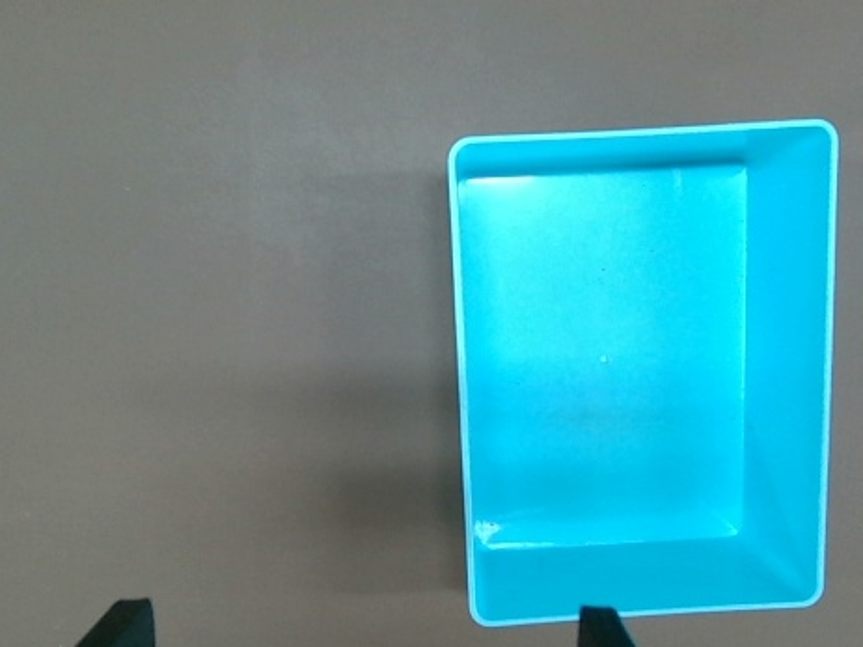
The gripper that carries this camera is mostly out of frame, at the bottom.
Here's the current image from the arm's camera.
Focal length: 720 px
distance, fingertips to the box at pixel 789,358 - 17.3in
